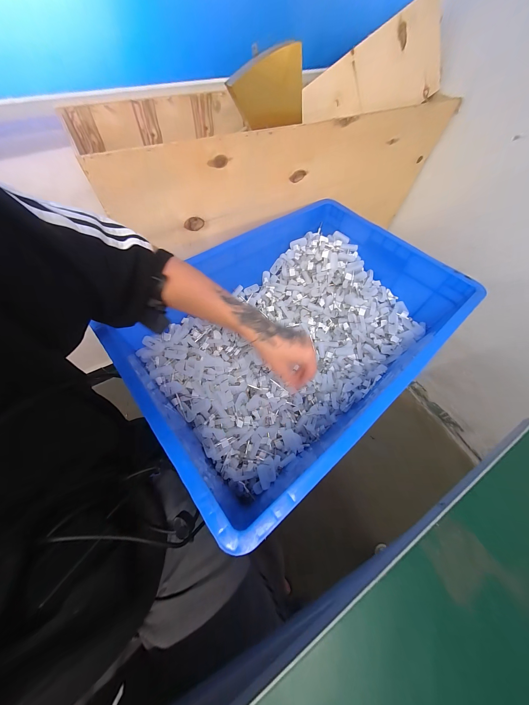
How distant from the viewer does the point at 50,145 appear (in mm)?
433

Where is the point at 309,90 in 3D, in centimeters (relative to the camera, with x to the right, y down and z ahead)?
(9.8, -57.1, 49.7)

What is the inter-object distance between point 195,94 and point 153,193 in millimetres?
241

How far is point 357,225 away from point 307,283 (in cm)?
16.9

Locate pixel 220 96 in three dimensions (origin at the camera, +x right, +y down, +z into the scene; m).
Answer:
(-0.088, -0.509, 0.454)

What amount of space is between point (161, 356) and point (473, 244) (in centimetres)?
90.4

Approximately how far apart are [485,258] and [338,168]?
1.648ft

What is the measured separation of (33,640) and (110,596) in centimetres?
6.2

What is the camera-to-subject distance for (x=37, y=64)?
0.430 m

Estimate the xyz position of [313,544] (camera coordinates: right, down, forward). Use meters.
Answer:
(0.177, 0.692, 0.822)

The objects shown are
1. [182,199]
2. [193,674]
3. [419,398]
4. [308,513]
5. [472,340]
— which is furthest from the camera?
[419,398]

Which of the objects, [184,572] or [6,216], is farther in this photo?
[184,572]

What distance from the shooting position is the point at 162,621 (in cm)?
28.5

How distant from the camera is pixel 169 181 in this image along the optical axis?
37.5 cm

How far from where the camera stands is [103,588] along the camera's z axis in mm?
259

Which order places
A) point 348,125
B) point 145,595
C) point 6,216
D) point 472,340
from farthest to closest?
1. point 472,340
2. point 348,125
3. point 145,595
4. point 6,216

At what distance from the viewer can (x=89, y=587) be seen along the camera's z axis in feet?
0.825

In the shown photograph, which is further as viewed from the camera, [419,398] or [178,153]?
[419,398]

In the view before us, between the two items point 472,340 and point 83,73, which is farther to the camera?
point 472,340

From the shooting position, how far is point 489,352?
30.14 inches

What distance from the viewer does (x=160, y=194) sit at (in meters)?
0.385

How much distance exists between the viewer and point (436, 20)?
482mm

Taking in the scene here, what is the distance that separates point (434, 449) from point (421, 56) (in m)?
1.199
